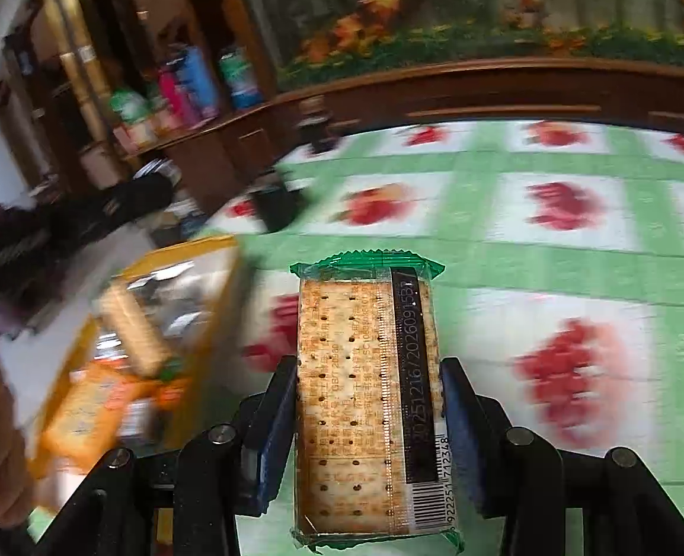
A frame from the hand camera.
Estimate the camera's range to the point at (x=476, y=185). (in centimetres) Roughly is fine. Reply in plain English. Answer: The point at (x=476, y=185) lies at roughly 38 centimetres from the camera.
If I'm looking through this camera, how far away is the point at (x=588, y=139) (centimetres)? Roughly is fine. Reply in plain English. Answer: From where the picture was taken, the point at (x=588, y=139) is about 38 centimetres away.
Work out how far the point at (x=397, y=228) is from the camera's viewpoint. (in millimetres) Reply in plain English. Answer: Relative to the camera, the point at (x=397, y=228) sits at a depth of 360 millimetres.
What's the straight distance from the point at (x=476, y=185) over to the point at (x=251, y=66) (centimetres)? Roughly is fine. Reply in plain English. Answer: A straight line from the point at (x=476, y=185) to the point at (x=251, y=66) would be 127 centimetres long.
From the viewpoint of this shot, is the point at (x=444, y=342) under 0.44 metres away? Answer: Yep
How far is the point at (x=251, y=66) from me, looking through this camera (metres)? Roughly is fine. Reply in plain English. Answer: The estimated depth of the point at (x=251, y=66) from the camera is 1.26 metres.
